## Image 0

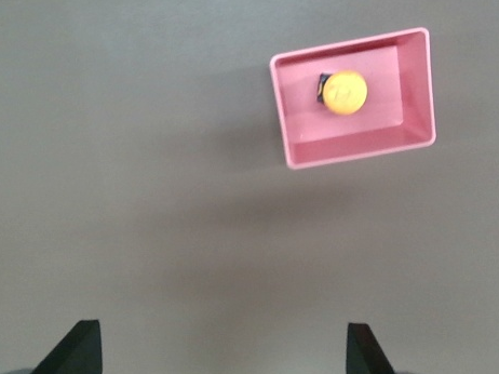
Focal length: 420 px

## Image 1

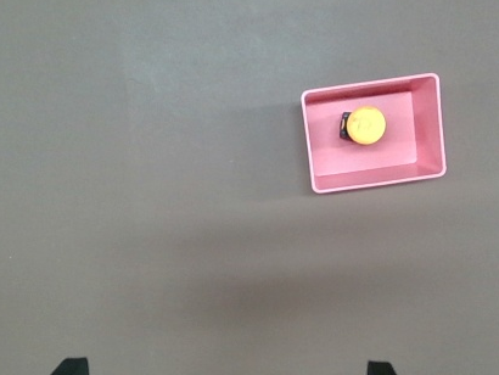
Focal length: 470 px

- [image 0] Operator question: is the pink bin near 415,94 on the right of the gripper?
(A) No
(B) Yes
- (B) Yes
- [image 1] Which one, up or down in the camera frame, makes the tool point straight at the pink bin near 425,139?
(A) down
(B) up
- (B) up
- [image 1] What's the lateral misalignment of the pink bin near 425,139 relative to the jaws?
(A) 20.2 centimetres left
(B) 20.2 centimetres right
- (B) 20.2 centimetres right
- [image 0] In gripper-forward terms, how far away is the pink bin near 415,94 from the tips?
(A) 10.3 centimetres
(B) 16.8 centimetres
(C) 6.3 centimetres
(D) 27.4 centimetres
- (D) 27.4 centimetres
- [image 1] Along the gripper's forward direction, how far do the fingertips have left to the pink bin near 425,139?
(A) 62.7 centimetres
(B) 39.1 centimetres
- (B) 39.1 centimetres
